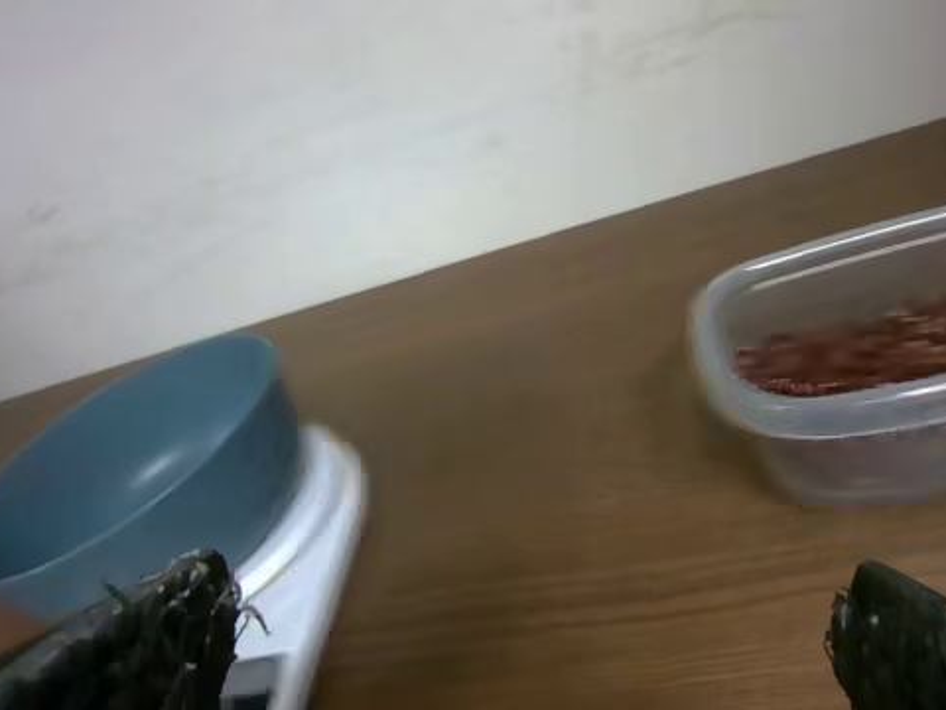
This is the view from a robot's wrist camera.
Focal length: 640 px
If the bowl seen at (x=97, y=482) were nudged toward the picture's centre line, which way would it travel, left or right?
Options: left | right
right
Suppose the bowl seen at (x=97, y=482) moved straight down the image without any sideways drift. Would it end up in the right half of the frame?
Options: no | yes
no
